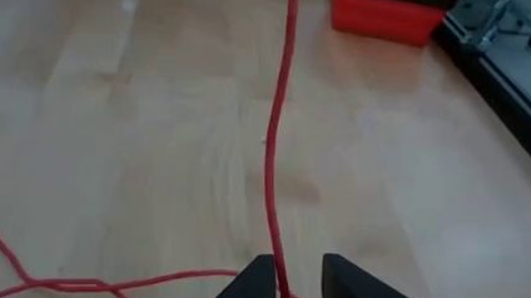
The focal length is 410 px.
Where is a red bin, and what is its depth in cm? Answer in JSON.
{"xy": [388, 6], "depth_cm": 37.0}
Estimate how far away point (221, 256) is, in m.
0.195
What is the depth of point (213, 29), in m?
0.358
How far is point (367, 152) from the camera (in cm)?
26.8
